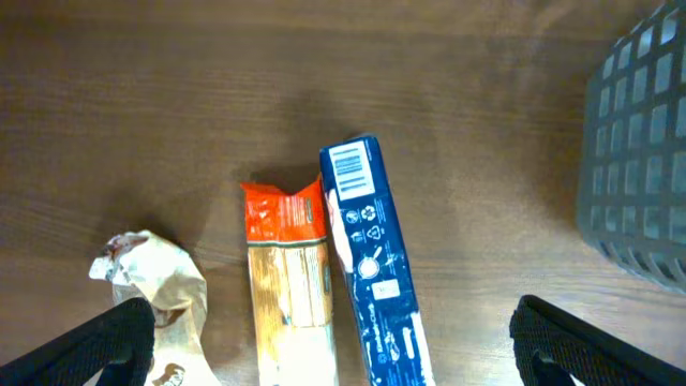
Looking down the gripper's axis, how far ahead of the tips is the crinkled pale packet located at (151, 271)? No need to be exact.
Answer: about 8 in
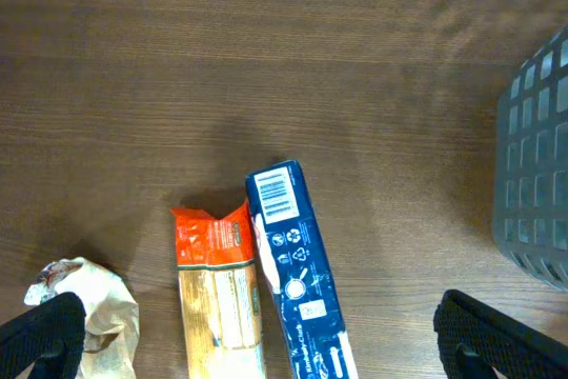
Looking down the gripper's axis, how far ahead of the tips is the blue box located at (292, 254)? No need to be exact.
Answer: about 7 in
